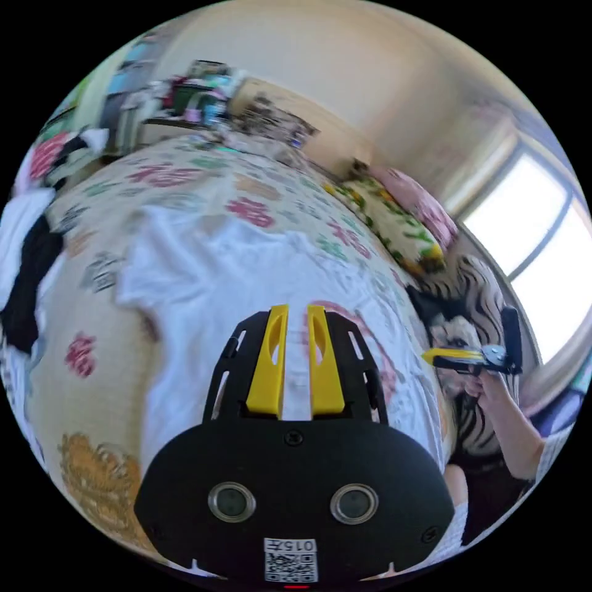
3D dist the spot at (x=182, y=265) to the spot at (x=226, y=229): 15.2 centimeters.
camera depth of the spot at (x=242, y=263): 33.5 centimeters.
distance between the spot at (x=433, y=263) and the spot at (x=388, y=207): 56.1 centimeters.
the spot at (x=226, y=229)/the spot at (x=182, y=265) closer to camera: The spot at (x=182, y=265).
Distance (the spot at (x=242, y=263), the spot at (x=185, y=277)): 11.8 centimeters.
